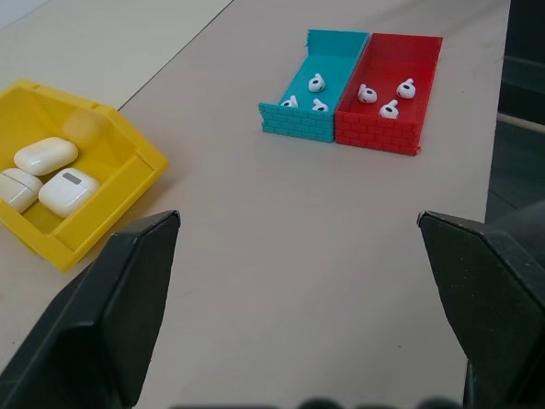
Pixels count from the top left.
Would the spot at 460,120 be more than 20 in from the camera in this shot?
no

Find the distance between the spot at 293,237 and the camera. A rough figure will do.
11 in

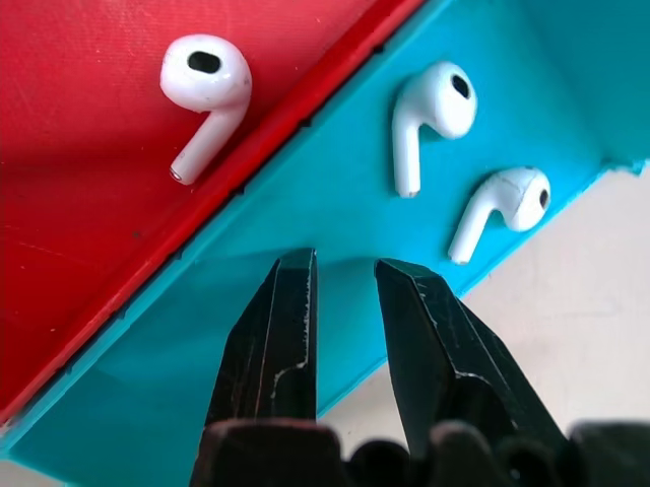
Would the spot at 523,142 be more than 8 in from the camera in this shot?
no

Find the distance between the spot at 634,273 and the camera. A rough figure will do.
5 in

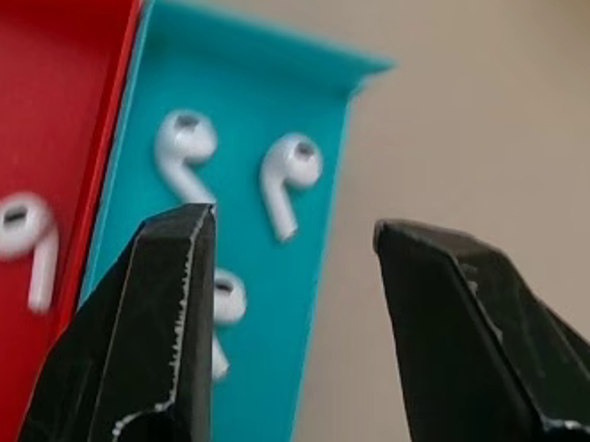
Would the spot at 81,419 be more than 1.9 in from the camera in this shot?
yes

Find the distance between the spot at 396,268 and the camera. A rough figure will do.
4 in

